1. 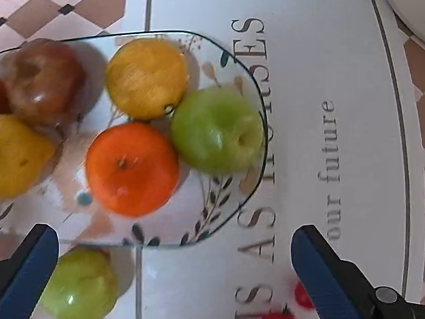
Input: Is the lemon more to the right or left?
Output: left
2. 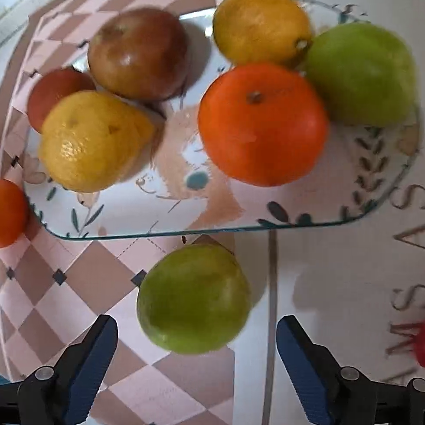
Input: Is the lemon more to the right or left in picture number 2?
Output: left
